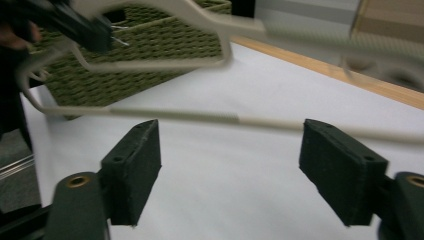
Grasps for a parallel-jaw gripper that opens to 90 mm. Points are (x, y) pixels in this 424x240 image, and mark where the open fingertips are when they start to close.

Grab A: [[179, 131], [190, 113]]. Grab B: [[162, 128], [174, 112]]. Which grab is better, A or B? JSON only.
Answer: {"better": "B", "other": "slips"}

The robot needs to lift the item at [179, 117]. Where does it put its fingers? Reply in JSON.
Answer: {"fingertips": [[153, 129], [172, 109]]}

